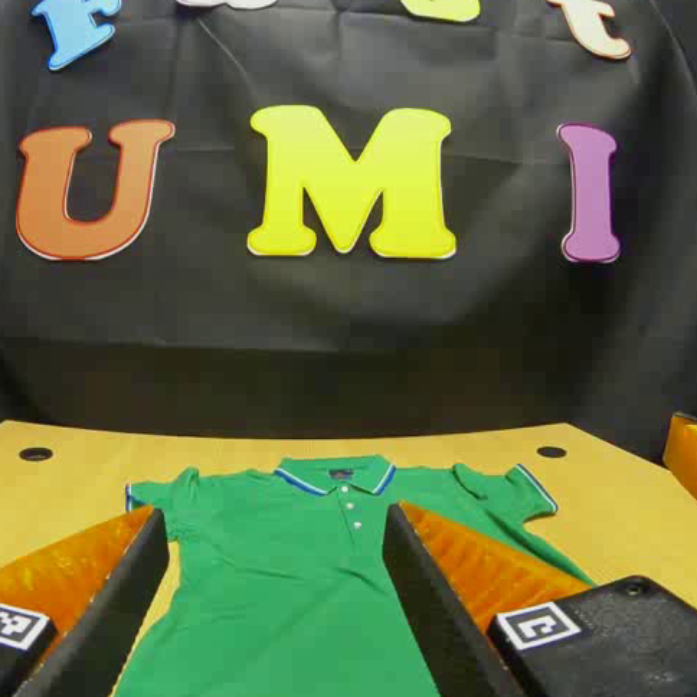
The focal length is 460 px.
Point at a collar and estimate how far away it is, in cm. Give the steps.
Position in the image: (308, 474)
Edges: (275, 475), (392, 475)
Size in the image = 392 - 275 = 117 px
Physical size ≈ 15.7 cm
Depth = focal length · physical size / size in the image = 460 · 15.7 / 117 = 61.7 cm
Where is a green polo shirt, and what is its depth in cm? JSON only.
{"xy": [275, 661], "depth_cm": 25.1}
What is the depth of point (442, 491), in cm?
52.6
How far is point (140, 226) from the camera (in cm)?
73.5
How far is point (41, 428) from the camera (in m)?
0.72
